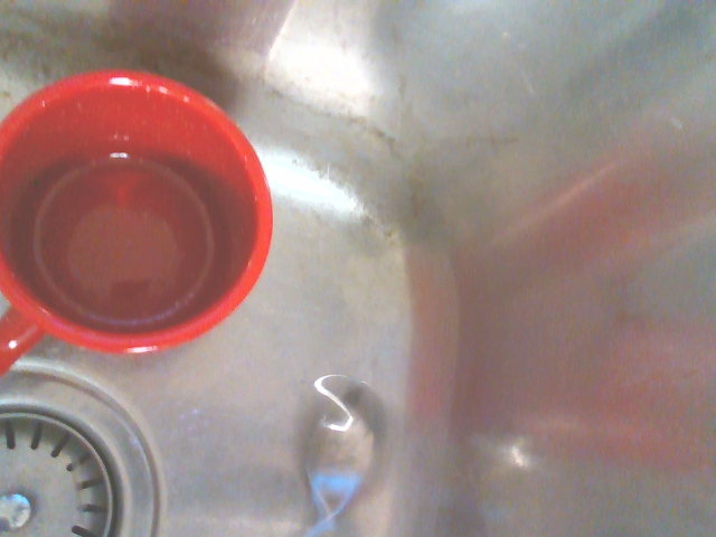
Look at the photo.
Question: Distance of pixel column 323, row 256 from camera < 20 cm?
[a] No
[b] Yes
Answer: [a]

Question: Taking pixel column 1, row 64 as the closer one, how much farther is pixel column 316, row 300?
[a] 4.9 cm
[b] 2.9 cm
[c] 8.5 cm
Answer: [a]

